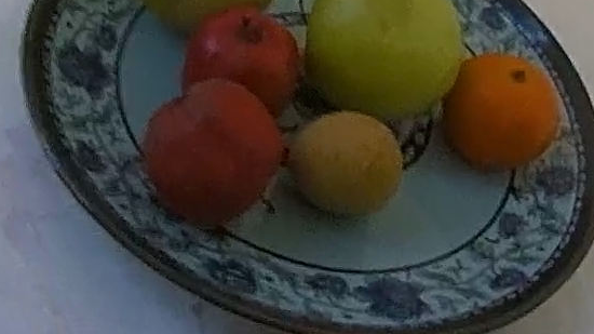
range the red fruit at pixel (214, 146) to the fruit-laden plate at pixel (467, 248) = 8 centimeters.
camera-nearest of the fruit-laden plate at pixel (467, 248) and the red fruit at pixel (214, 146) = The red fruit.
the red fruit at pixel (214, 146) measured width = 3 centimeters.
